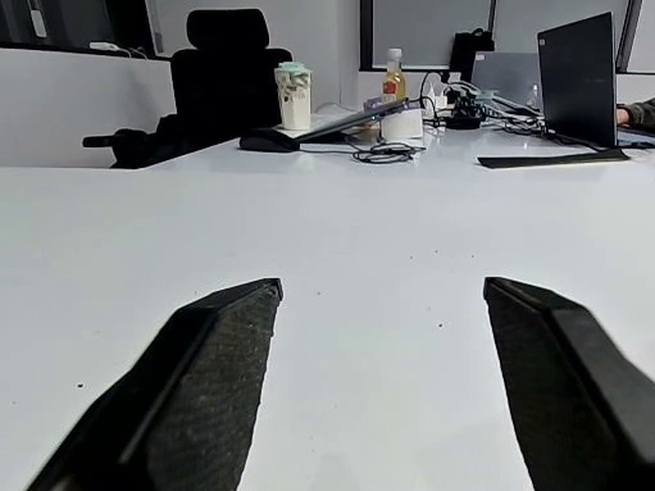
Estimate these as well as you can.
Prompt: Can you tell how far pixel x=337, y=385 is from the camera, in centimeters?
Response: Roughly 16.6cm

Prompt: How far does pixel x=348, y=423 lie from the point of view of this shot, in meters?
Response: Roughly 0.146m

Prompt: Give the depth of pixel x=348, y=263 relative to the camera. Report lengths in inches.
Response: Roughly 11.1in

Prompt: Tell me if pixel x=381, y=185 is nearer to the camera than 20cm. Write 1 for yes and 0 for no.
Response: 0

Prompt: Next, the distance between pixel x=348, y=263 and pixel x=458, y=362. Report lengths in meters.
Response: Roughly 0.124m

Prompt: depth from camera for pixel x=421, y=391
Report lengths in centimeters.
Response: Roughly 16.0cm

